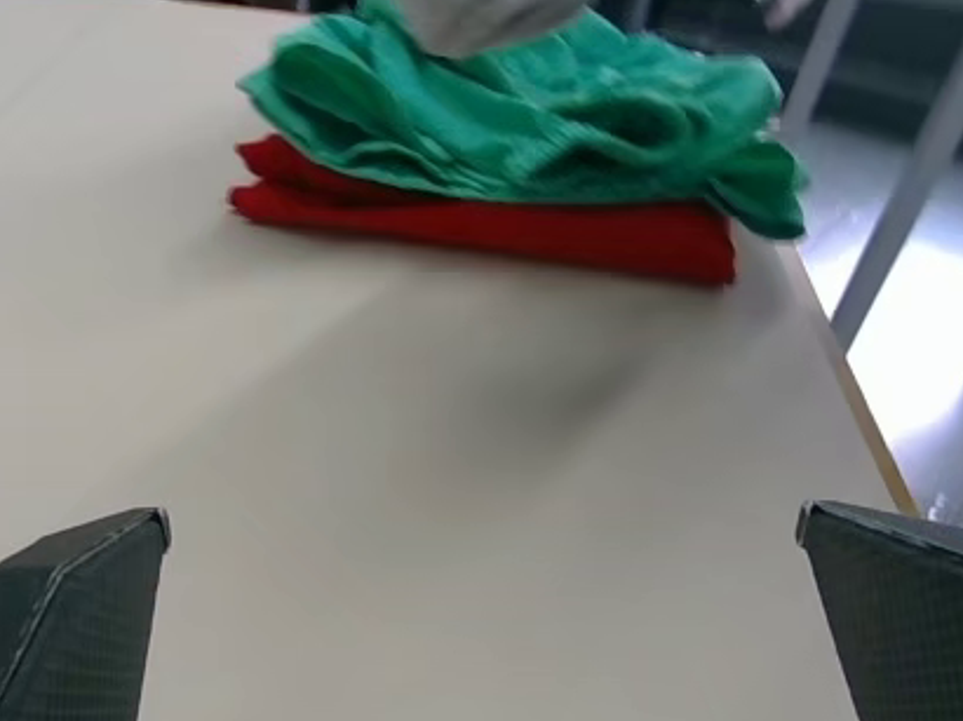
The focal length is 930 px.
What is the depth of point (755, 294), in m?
0.355
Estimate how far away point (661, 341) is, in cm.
32.3
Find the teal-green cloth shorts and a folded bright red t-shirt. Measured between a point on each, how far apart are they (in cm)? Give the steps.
Teal-green cloth shorts: pixel (539, 106), depth: about 36.7 cm
Folded bright red t-shirt: pixel (506, 228), depth: about 35.8 cm
Offset in the image plane: about 5.3 cm
Depth offset = 36.7 - 35.8 = 0.9 cm
Distance = sqrt(offset in the image plane^2 + depth offset^2) = sqrt(5.3^2 + 0.9^2) = 5.4 cm
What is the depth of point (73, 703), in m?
0.071
